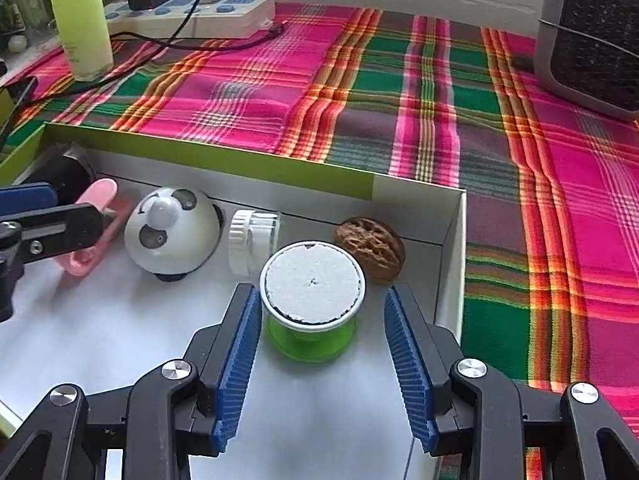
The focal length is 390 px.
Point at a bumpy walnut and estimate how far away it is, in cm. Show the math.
Pixel: (372, 243)
Edge pixels: (347, 220), (399, 272)
Size in the image = √((399 − 347)² + (272 − 220)²) = 74 px
Real size ≈ 2.9 cm
Distance from the camera = focal length × real size ÷ size in the image = 390 × 2.9 ÷ 74 = 15.3 cm
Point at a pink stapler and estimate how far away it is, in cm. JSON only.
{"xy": [103, 194], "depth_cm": 16.4}
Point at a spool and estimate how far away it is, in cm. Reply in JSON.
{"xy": [309, 282], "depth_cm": 12.3}
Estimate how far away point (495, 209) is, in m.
0.188
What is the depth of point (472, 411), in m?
0.069
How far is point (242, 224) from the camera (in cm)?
14.6
